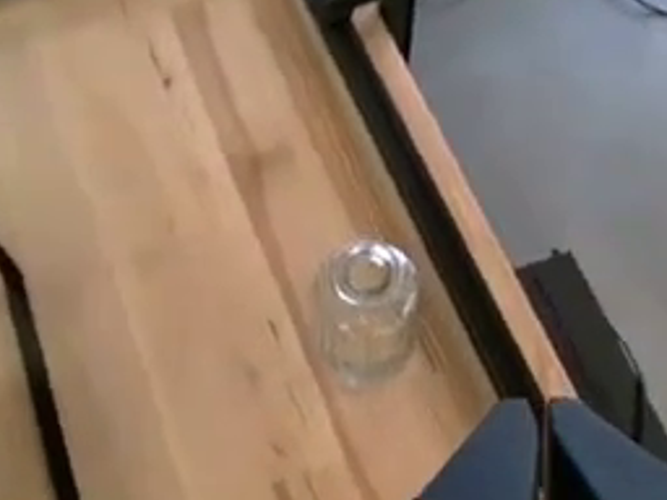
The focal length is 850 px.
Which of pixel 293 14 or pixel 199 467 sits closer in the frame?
pixel 199 467

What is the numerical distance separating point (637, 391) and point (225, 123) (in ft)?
1.71

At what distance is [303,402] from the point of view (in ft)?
1.63

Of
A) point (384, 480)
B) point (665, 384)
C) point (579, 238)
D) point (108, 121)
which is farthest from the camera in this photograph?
point (579, 238)

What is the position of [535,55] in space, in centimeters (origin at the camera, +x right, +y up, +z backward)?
(41.3, 39.3, -169.1)

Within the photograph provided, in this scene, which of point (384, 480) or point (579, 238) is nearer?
point (384, 480)

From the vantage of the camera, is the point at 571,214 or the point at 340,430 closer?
the point at 340,430

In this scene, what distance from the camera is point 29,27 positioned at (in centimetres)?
62.3

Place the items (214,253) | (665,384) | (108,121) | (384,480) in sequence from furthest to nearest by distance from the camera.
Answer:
1. (665,384)
2. (108,121)
3. (214,253)
4. (384,480)

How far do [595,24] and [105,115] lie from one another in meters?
1.39

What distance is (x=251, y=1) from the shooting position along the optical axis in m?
0.63

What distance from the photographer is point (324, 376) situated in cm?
50.3

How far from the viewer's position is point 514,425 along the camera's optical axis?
0.09 m

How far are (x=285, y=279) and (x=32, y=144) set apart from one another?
18.9 centimetres

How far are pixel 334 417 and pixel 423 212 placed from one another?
145 mm

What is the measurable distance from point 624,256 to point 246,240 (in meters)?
1.10

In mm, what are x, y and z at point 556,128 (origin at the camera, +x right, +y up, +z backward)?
(435, 235, -1608)

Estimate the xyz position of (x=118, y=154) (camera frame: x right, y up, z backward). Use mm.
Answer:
(-135, 61, -576)

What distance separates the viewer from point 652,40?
171.1 centimetres

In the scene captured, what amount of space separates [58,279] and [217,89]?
0.544 feet

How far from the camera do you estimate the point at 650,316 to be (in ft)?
4.67

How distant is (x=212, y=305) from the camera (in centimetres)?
52.5

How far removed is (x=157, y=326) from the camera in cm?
52.0
